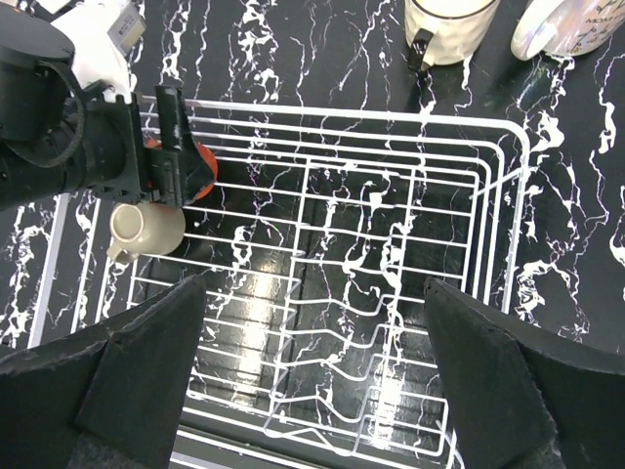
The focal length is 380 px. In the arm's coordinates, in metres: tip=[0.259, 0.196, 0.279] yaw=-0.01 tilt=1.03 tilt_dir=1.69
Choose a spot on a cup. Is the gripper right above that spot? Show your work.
Cup: pixel (144, 229)
Going straight down, the gripper lands at: (369, 291)
Offset right in the picture ≈ -0.215 m
Offset up in the picture ≈ 0.064 m
Picture right, in the arm's axes = (cos(yaw), sin(yaw)) = (cos(-0.01), sin(-0.01)) = (1.000, -0.010)
Picture up, in the arm's axes = (-sin(yaw), cos(yaw)) = (0.010, 1.000)
Move = offset right · picture right + offset up · picture up = -0.215 · (1.000, -0.010) + 0.064 · (0.010, 1.000) = (-0.214, 0.066) m
Goal = tip + move = (0.259, 0.196) + (-0.214, 0.066) = (0.045, 0.262) m
Length of the move = √((-0.214)² + 0.066²) = 0.224 m
Lined up (within 0.02 m)? 0.224 ≥ 0.02, so no
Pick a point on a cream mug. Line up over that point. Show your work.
Cream mug: pixel (567, 28)
Going straight down, the gripper lands at: (369, 291)
Offset right in the picture ≈ 0.194 m
Offset up in the picture ≈ 0.237 m
Picture right, in the arm's axes = (cos(yaw), sin(yaw)) = (cos(-0.01), sin(-0.01)) = (1.000, -0.010)
Picture up, in the arm's axes = (-sin(yaw), cos(yaw)) = (0.010, 1.000)
Move = offset right · picture right + offset up · picture up = 0.194 · (1.000, -0.010) + 0.237 · (0.010, 1.000) = (0.196, 0.235) m
Goal = tip + move = (0.259, 0.196) + (0.196, 0.235) = (0.455, 0.431) m
Length of the move = √(0.196² + 0.235²) = 0.306 m
Lined up already (within 0.02 m)? 0.306 ≥ 0.02, so no
